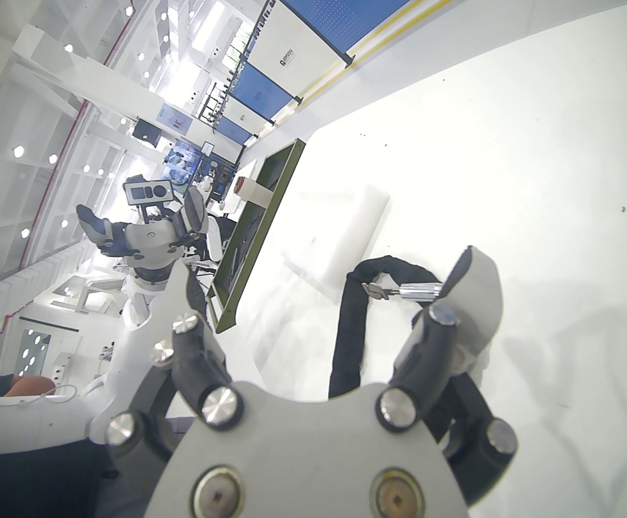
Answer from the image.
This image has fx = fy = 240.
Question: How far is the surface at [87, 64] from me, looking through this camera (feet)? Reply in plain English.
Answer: The surface at [87, 64] sits about 12.7 feet away.

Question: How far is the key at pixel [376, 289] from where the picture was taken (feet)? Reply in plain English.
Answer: 1.0 feet, roughly.

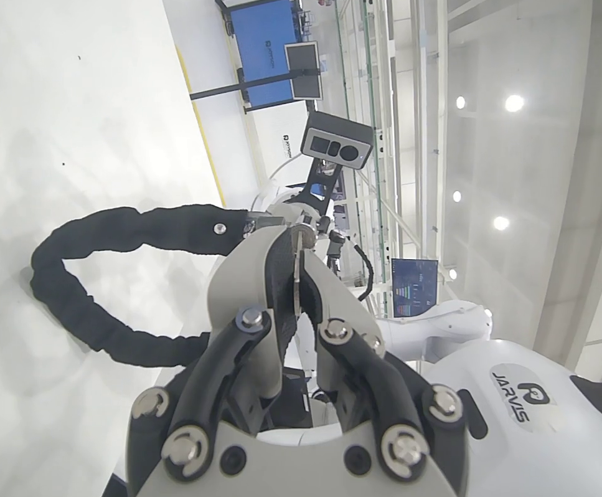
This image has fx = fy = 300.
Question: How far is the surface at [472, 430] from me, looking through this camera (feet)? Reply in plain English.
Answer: The surface at [472, 430] sits about 1.2 feet away.

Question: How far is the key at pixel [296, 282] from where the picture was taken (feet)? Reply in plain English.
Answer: 0.4 feet, roughly.

